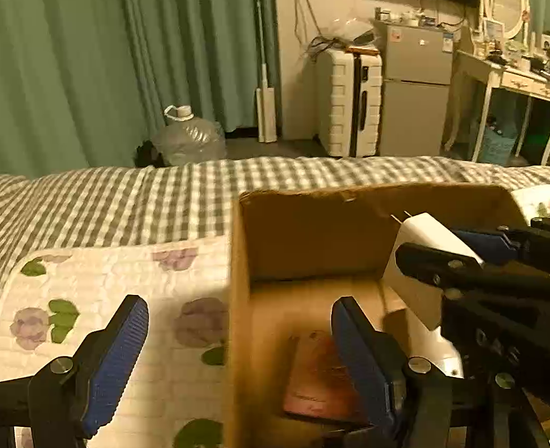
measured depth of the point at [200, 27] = 1676 millimetres
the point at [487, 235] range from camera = 150 millimetres
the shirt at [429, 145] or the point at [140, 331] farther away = shirt not visible
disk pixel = can't see any disk
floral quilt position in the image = [103, 310]
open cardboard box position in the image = [277, 236]
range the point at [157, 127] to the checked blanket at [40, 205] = 1868 millimetres
